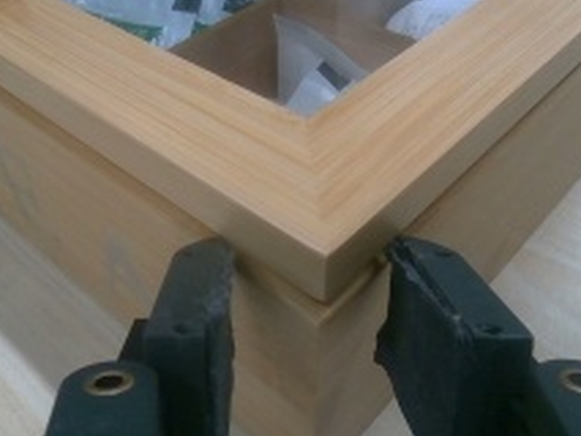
The estimated depth of the spot at (312,352) from the camera is 9.1 cm.
The spot at (465,110) is at a depth of 10.5 cm.
In the depth comparison of the spot at (121,284) and the spot at (535,224), the closer one is the spot at (121,284).
